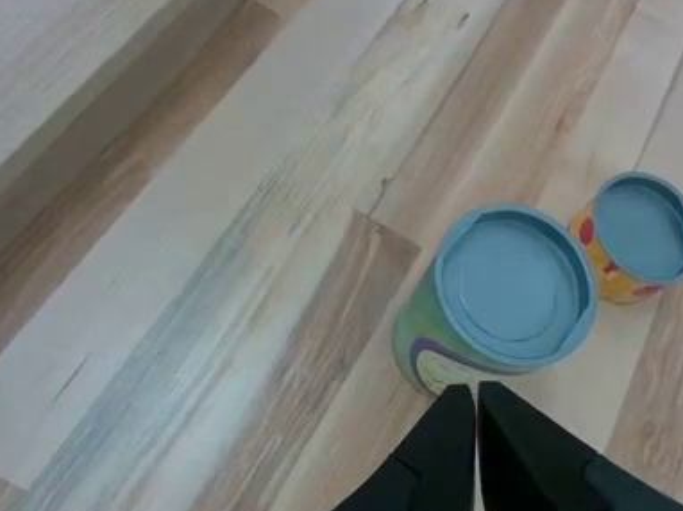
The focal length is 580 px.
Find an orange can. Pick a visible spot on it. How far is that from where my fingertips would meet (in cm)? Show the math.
Where the fingertips would meet: at (473, 409), depth: about 11.0 cm
Orange can: at (635, 229), depth: about 30.9 cm
Forward = object depth - fingertip depth = 30.9 - 11.0 = 19.9 cm
Right of the fingertips: about 10.5 cm
Down from the fingertips: about -6.1 cm
Total distance = sqrt(forward^2 + right^2 + down^2) = sqrt(19.9^2 + 10.5^2 + (-6.1)^2) = 23.3 cm
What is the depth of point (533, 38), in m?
0.374
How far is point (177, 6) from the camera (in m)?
0.273
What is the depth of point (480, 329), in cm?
21.4
